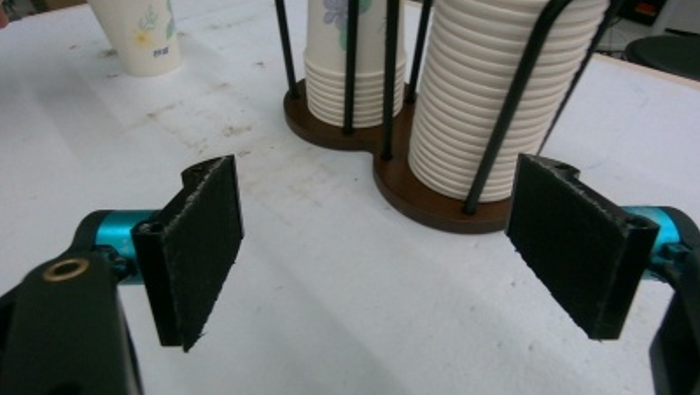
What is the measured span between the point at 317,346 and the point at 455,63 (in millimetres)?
141

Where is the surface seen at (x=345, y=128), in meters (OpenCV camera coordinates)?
(-0.003, -0.047, 0.261)

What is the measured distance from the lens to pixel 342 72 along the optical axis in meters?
0.242

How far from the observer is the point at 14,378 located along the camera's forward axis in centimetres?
4.6

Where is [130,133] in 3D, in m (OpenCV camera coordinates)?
(-0.165, -0.048, 0.282)

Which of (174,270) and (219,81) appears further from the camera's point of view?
(219,81)

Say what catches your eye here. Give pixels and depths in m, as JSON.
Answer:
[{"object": "holder", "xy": [412, 177], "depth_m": 0.230}]

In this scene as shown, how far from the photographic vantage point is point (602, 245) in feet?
0.243

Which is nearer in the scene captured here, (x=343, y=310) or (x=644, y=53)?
(x=343, y=310)

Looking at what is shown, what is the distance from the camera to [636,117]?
30.4 cm

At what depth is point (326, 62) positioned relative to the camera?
0.243 metres

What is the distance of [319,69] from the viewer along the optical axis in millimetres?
250

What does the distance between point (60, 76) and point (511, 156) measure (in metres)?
0.398

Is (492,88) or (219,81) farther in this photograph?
(219,81)

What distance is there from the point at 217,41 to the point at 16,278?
30.9 centimetres

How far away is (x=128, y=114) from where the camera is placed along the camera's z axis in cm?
30.1

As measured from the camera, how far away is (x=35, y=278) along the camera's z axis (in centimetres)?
6.4

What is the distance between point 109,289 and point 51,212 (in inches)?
8.36
